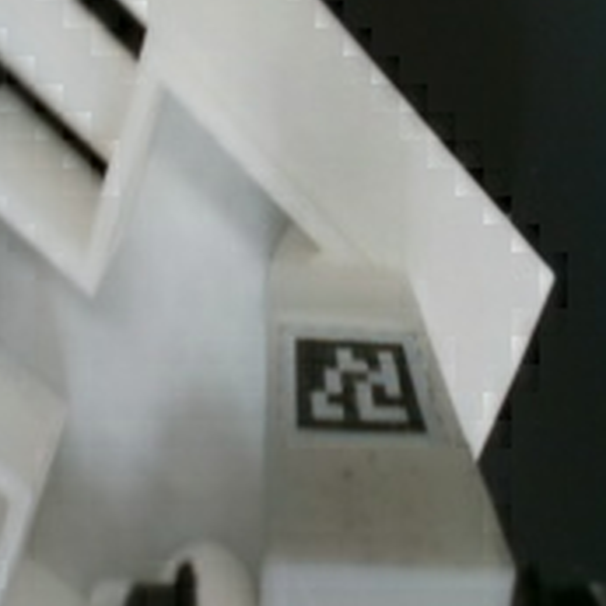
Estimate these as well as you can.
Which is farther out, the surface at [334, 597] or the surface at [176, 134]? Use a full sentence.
Between the surface at [334, 597] and the surface at [176, 134], the one lying at greater depth is the surface at [176, 134].
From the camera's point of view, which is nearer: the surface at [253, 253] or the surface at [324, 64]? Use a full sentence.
Comparing the surface at [253, 253] and the surface at [324, 64], the smaller distance from the camera belongs to the surface at [324, 64].
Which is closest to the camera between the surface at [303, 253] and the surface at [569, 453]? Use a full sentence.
Comparing the surface at [303, 253] and the surface at [569, 453], the smaller distance from the camera belongs to the surface at [303, 253].
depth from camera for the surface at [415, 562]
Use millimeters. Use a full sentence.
Along the camera's viewing axis, the surface at [415, 562] is 67 millimetres out.
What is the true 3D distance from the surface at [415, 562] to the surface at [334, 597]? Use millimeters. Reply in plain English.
Straight-line distance, the surface at [415, 562] to the surface at [334, 597]: 10 millimetres.
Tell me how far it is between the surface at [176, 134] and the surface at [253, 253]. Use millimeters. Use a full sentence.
Going straight from the surface at [176, 134] to the surface at [253, 253] covers 26 millimetres.
